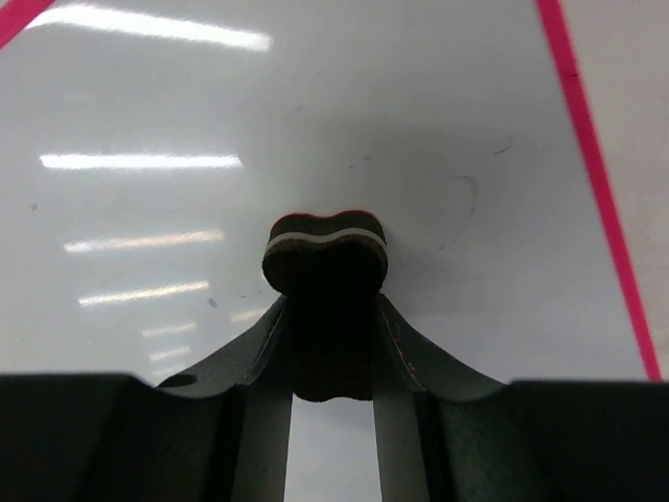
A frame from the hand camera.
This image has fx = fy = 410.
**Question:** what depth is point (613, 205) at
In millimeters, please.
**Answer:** 136

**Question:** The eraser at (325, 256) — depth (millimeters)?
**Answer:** 129

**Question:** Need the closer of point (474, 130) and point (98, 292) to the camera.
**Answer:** point (474, 130)

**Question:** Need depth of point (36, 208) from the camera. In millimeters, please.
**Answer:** 137

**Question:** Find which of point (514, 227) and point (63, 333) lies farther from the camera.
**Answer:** point (63, 333)

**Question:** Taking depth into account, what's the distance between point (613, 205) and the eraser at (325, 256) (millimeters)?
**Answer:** 98

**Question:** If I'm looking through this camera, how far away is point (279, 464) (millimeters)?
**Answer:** 98

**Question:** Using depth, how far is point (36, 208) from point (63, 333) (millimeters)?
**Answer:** 54

